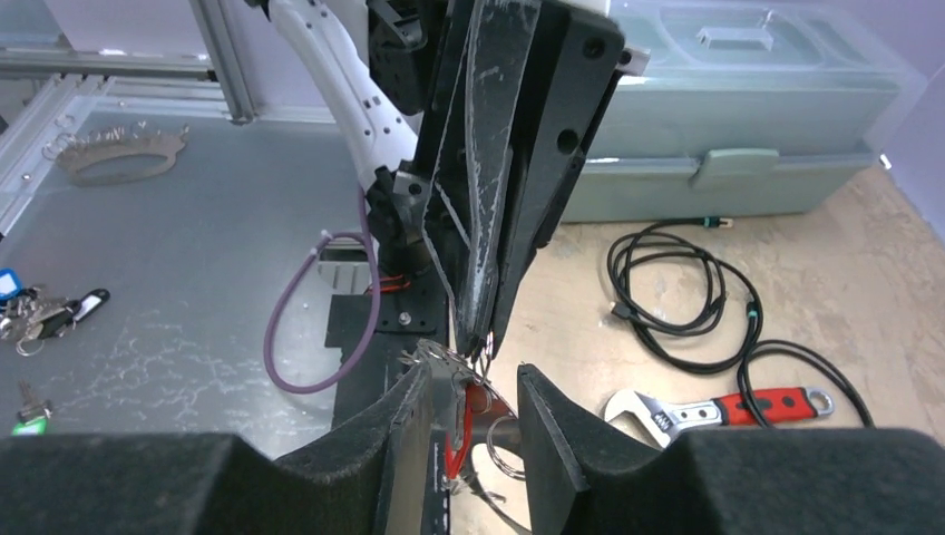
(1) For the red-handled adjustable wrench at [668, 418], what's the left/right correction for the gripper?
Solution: right 18.9cm
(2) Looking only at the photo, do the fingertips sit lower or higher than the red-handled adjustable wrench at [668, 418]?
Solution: higher
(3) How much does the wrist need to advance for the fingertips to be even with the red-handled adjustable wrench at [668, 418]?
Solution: 14.3cm
